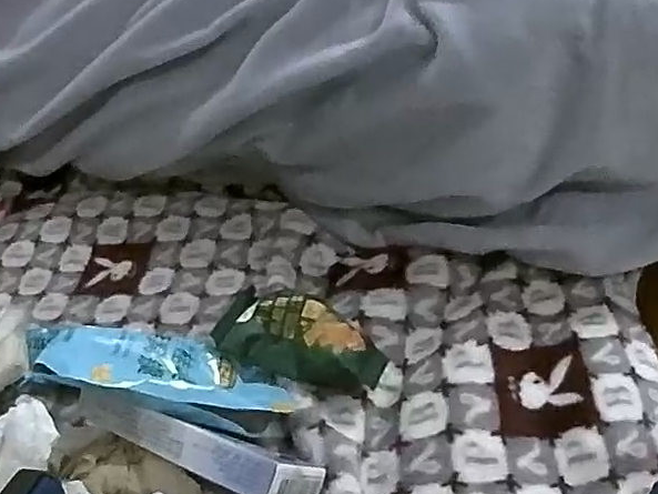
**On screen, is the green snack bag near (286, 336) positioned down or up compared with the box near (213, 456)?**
up

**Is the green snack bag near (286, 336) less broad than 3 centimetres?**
no

